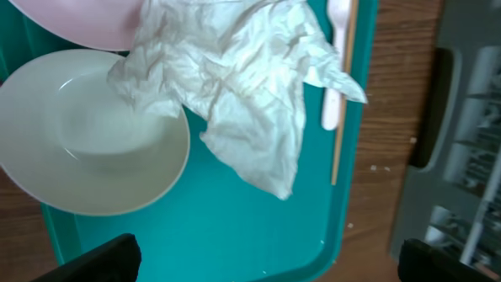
Suppose two grippers wait at opposite side edges of the image. Which one, right or left, has the longer reach to the white bowl located at (94, 156)?
=> Right.
If the image centre were the origin and the x-axis pointed left, would the white bowl located at (94, 156)'s x value be positive or negative?
=> Positive.
